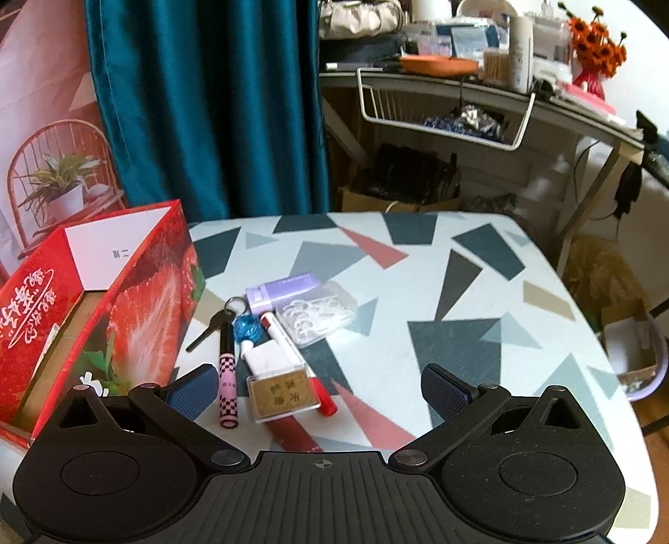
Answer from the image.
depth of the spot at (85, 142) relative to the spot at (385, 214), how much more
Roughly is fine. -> 21 centimetres.
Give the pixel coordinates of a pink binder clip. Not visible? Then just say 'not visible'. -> not visible
